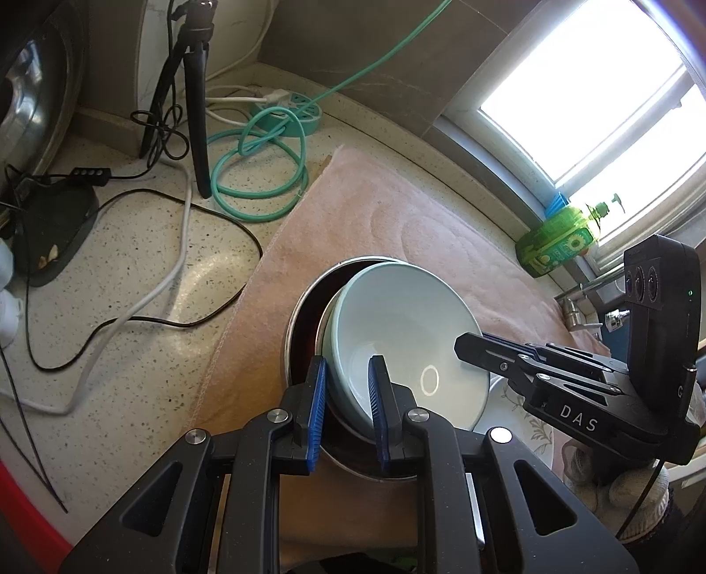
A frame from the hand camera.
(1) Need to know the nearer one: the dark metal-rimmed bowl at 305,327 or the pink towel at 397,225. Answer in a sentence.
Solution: The closer one is the dark metal-rimmed bowl.
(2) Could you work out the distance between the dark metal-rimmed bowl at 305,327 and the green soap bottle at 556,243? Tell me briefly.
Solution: approx 53.5 centimeters
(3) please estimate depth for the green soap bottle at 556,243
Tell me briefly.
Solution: About 42.0 centimeters from the camera.
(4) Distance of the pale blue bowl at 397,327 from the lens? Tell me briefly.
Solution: Looks like 17.5 centimeters.
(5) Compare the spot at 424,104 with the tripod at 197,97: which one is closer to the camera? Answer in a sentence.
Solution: It's the tripod at 197,97.
